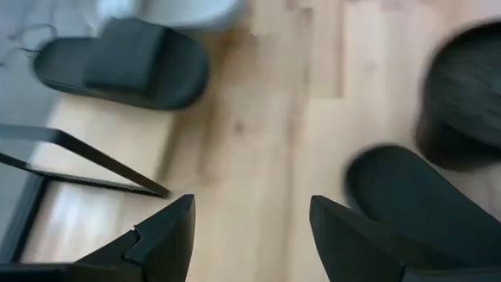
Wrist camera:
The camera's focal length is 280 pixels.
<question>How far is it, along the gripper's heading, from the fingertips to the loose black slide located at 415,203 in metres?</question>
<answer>0.145</answer>
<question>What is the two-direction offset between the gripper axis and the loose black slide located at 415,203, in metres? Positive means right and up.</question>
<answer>0.174, -0.080</answer>
